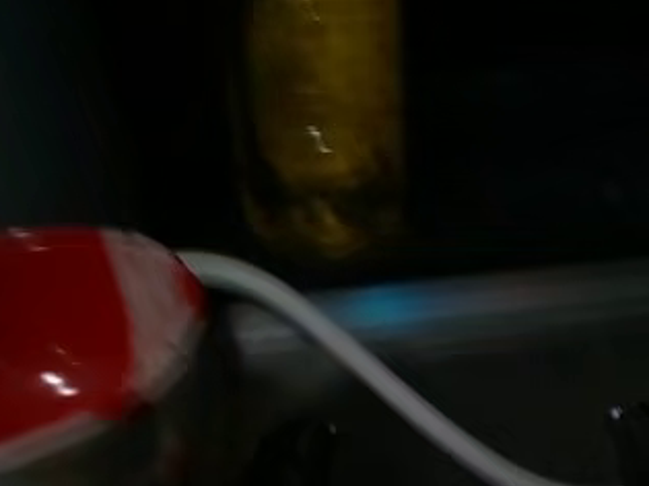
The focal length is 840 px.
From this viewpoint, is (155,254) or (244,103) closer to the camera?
(155,254)

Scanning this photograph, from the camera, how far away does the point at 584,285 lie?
0.402m

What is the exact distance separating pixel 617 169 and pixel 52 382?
1.032 feet

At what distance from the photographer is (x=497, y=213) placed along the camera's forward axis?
435 mm

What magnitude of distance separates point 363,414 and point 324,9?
186 mm

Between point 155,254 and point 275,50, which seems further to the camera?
point 275,50

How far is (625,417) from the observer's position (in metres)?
0.103

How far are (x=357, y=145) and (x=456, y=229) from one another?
67 mm

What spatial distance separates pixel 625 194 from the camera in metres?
0.438

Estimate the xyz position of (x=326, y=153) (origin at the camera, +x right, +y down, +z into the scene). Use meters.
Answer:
(0.001, -0.043, 0.416)

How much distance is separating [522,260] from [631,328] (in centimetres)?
6.3

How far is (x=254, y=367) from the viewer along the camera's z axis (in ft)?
1.267

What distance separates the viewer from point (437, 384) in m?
0.395

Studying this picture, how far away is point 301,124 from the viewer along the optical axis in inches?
16.23

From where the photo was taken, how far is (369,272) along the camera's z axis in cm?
41.1

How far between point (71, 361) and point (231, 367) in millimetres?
105

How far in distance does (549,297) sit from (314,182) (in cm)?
12.9

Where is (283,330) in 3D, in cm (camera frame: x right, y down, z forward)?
(-1.9, 4.1, 39.2)

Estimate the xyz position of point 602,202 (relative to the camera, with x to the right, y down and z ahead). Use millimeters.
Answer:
(147, -21, 435)

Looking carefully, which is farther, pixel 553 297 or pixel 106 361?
pixel 553 297

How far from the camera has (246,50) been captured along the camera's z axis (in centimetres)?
40.2
